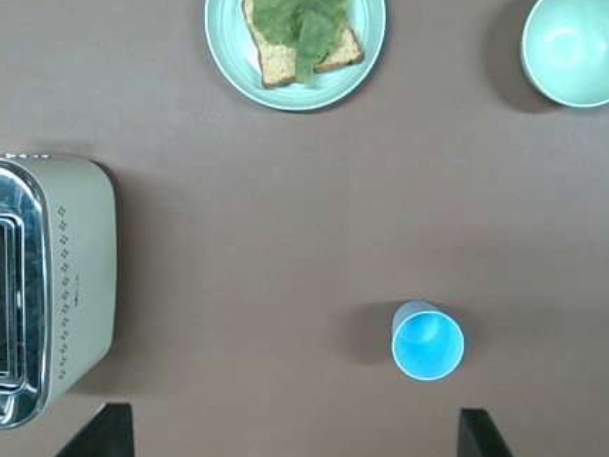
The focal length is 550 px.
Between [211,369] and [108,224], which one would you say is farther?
[211,369]

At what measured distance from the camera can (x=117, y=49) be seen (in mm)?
645

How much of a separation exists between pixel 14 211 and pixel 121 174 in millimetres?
181

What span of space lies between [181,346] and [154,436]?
0.124 metres

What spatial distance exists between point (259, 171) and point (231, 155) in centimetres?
3.8

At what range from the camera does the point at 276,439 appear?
69.4 centimetres

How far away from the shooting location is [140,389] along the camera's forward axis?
2.279 feet

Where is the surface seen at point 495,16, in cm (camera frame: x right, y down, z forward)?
(21.9, -24.3, 61.9)

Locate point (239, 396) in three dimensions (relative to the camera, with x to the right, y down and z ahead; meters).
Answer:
(-0.080, 0.209, 0.690)

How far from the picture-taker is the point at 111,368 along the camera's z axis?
69.3 centimetres

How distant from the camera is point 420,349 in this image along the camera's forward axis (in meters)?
0.635

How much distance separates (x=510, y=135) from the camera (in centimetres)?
63.5

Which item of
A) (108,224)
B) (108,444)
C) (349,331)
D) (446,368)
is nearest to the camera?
(108,444)

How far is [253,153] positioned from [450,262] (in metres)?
0.268

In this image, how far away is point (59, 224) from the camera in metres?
0.519

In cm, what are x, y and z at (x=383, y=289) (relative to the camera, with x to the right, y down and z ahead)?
(9.6, 7.4, 66.4)

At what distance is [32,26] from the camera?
64.7 cm

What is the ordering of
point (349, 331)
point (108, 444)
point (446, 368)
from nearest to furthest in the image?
point (108, 444) < point (446, 368) < point (349, 331)

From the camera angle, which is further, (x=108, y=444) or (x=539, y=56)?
(x=539, y=56)

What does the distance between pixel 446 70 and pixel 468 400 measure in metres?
0.402

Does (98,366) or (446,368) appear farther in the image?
(98,366)

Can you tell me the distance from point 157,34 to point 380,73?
0.855ft

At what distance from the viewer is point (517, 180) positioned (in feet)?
2.101
